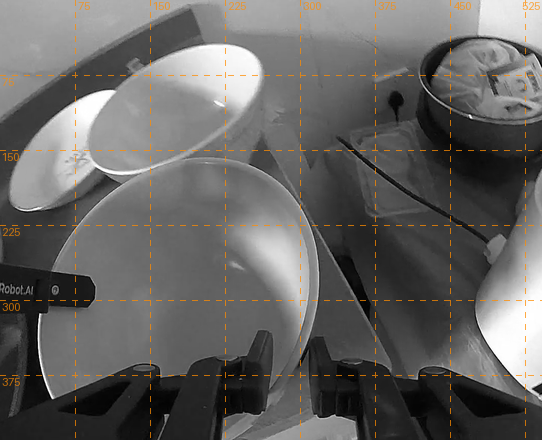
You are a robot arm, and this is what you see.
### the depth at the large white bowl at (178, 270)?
21.0 cm

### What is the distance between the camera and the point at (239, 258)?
20.4 cm

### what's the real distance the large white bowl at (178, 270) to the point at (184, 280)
0.7 cm

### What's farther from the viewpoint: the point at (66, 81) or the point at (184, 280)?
The point at (66, 81)

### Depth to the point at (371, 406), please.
6.9 cm

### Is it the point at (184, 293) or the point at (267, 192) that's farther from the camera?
The point at (184, 293)

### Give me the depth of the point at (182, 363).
19.3 cm

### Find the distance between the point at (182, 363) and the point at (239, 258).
6.6 cm

